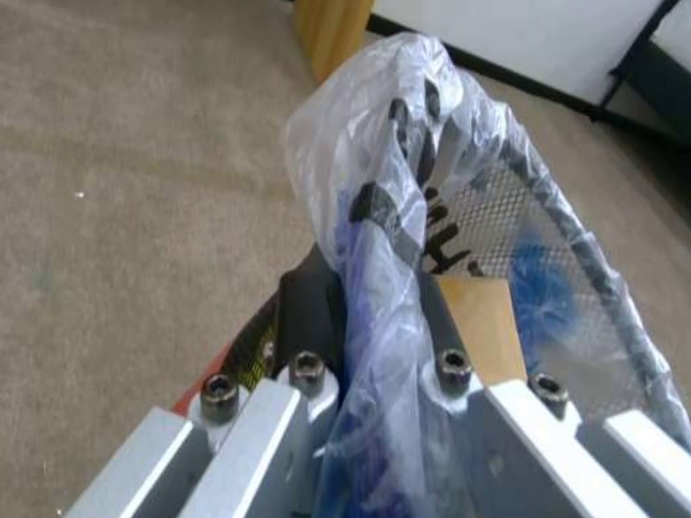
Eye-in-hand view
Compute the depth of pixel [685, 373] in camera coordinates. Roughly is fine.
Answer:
45 inches.
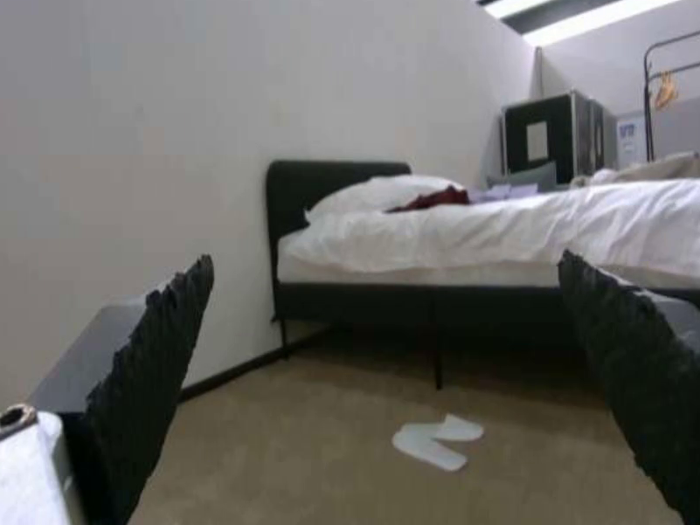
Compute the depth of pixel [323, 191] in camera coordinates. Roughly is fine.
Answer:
103 inches.
